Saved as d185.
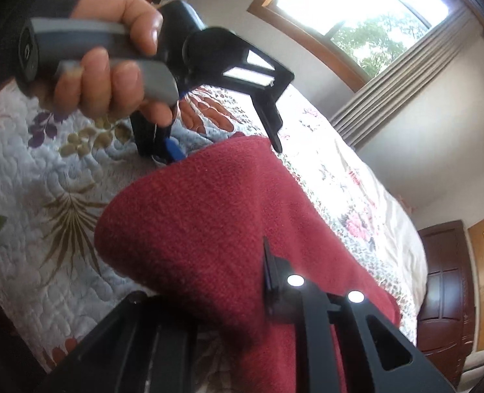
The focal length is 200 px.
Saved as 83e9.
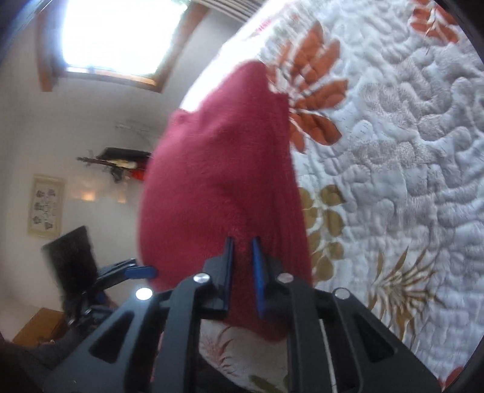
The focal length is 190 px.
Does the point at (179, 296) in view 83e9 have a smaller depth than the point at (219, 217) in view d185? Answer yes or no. Yes
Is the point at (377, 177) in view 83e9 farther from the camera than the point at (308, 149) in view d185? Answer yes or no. No
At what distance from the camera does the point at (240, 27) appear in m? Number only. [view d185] 1.433
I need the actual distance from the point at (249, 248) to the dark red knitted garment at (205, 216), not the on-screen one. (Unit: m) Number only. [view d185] 0.028
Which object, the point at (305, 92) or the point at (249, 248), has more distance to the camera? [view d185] point at (305, 92)
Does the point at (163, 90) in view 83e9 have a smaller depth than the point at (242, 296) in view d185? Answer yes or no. No
